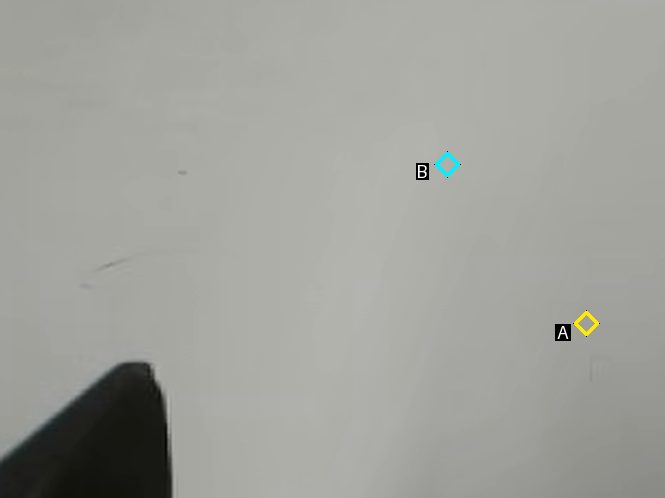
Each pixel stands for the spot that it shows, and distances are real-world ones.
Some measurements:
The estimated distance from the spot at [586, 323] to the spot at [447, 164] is 87 millimetres.
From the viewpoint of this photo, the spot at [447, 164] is 413 millimetres away.
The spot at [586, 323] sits 370 millimetres from the camera.
